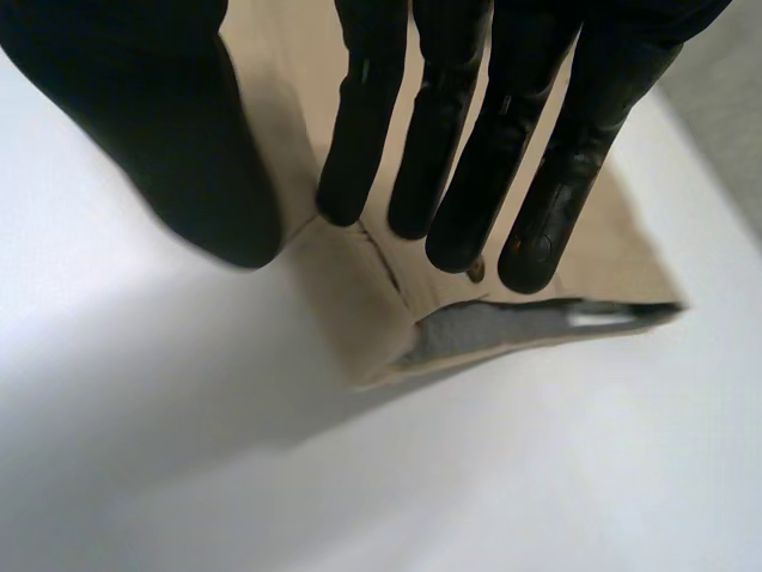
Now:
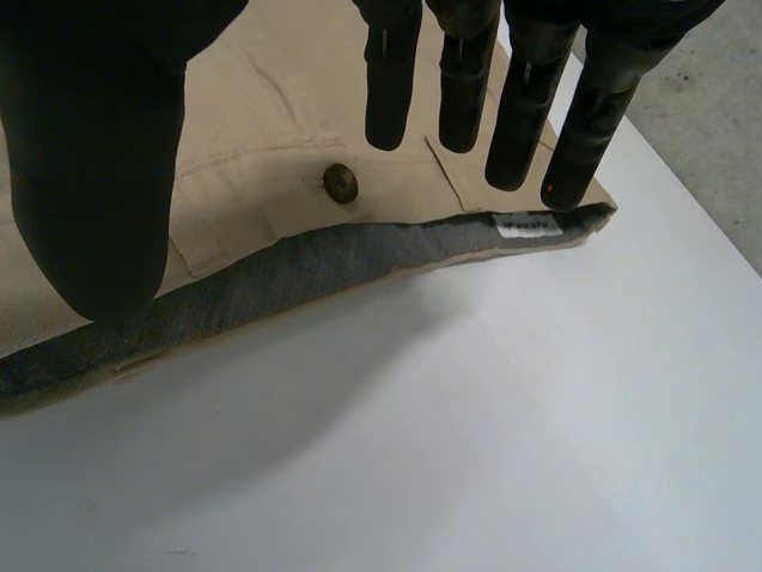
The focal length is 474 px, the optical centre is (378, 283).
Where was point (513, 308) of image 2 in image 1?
[575, 391]
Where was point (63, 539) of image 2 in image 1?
[250, 534]
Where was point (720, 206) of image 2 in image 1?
out of view
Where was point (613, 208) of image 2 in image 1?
[688, 306]
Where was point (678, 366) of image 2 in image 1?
[728, 461]
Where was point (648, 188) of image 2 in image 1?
[733, 271]
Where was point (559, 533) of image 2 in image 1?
out of view
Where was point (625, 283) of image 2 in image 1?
[687, 372]
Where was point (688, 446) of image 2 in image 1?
[723, 540]
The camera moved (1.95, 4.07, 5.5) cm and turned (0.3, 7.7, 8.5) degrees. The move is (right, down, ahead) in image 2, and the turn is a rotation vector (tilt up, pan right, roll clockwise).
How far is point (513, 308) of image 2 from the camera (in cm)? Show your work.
In image 1: (575, 391)
Lens distortion: small
With the camera's turn undone = (575, 391) rotated by (-0.3, -7.7, -8.5) degrees = (517, 364)
Parallax in y = 364 - 308 = 56 px
Pixels from centre = 364 - 283 = 81 px
Depth = (focal length × move down - pixels from centre × move ahead) / parallax = (474 × 4.07 - 81 × 5.5) / 56 = (1929.18 - 445.5) / 56 = 1483.68 / 56 = 26.5 cm
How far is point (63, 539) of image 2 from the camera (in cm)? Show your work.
In image 1: (250, 534)
Lens distortion: small
With the camera's turn undone = (250, 534) rotated by (-0.3, -7.7, -8.5) degrees = (220, 569)
Parallax in x = 220 - 63 = 157 px
Pixels from centre = 220 - 378 = -158 px
Depth = (focal length × move right - pixels from centre × move ahead) / parallax = (474 × 1.95 - (-158) × 5.5) / 157 = (924.3 - (-869)) / 157 = 1793.3 / 157 = 11.4 cm
